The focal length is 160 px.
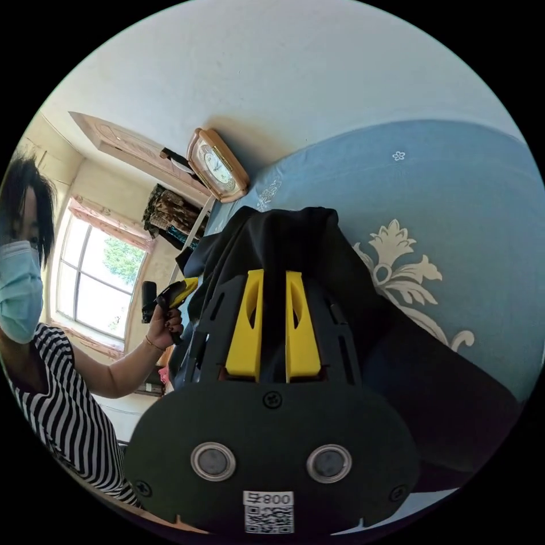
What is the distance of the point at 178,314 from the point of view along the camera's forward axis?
336mm

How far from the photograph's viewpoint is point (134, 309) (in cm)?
182.0

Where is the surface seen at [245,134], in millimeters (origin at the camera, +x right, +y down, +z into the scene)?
(-84, -425, 388)

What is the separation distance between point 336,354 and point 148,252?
7.993 feet

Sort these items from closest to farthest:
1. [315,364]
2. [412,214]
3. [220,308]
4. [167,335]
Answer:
[315,364], [220,308], [412,214], [167,335]

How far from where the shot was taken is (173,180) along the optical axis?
116.8 cm

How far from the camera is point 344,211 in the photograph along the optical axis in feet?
0.64

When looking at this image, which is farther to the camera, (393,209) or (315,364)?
(393,209)

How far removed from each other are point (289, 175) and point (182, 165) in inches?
28.70

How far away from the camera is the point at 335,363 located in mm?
59

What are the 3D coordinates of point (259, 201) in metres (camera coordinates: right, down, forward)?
(-0.036, -0.194, 0.418)

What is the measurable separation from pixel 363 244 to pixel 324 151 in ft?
0.84

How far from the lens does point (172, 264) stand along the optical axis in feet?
6.57

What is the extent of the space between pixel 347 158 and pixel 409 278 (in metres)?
0.23

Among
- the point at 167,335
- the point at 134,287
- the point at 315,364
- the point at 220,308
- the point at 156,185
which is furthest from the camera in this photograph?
the point at 134,287

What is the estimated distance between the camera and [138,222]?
5.356 ft

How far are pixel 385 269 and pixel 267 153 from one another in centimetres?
51.0

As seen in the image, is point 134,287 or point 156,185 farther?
point 134,287

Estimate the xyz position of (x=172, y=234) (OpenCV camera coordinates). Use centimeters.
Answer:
(-111.2, -42.6, 157.0)

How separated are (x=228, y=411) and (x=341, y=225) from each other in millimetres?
215

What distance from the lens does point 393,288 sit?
4.87 inches

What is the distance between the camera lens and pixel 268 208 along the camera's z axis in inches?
14.53

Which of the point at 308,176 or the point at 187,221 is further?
the point at 187,221
